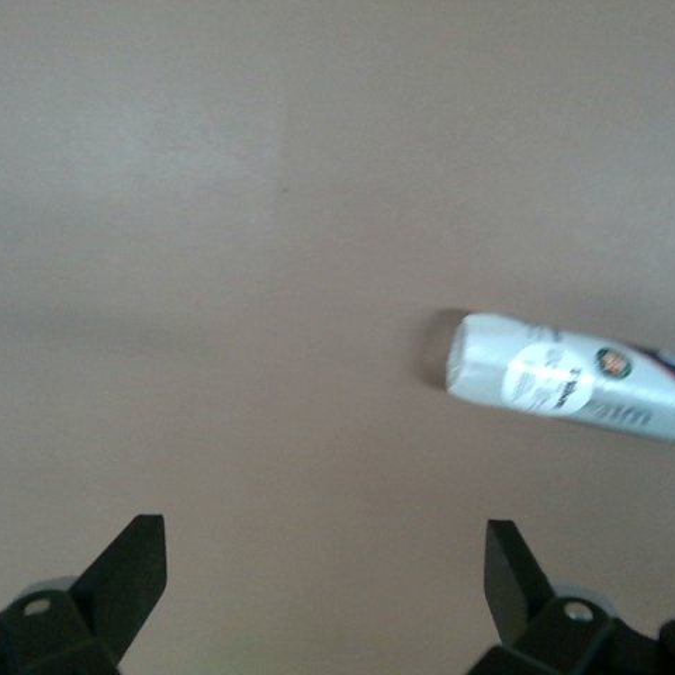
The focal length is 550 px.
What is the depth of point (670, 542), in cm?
53.2
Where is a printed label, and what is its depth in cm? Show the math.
Pixel: (547, 380)
Opposite edges: (504, 379), (592, 379)
Size in pixels = 592 − 504 = 88 px
Actual size ≈ 6.9 cm
Depth = focal length × actual size / size in pixels = 550 × 6.9 / 88 = 43.1 cm
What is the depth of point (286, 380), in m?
0.509
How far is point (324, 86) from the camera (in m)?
0.452
